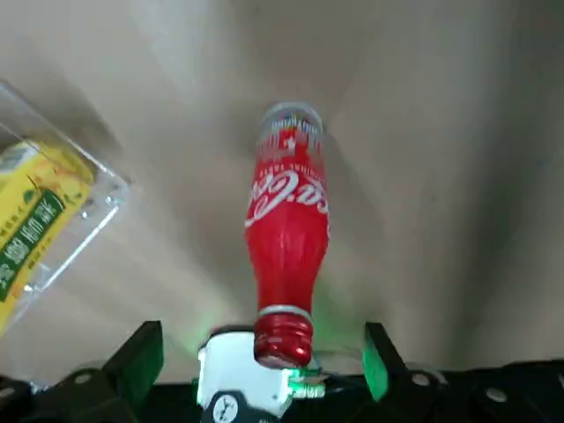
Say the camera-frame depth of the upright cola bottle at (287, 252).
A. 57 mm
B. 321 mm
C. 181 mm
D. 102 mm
C. 181 mm
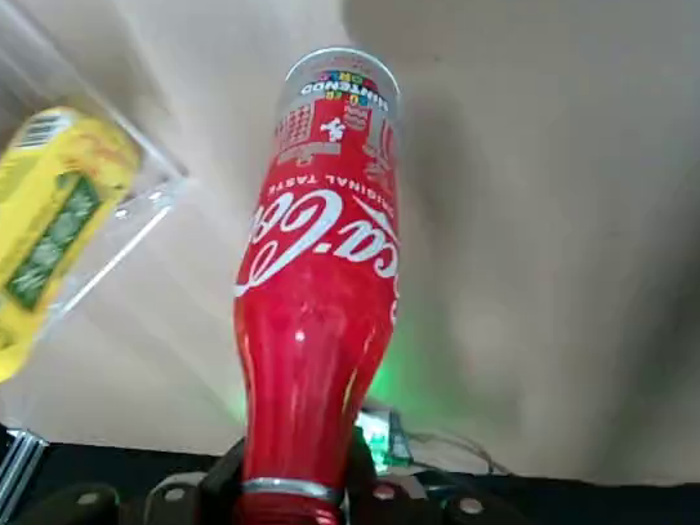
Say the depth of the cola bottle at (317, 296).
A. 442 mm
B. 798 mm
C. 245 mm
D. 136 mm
D. 136 mm
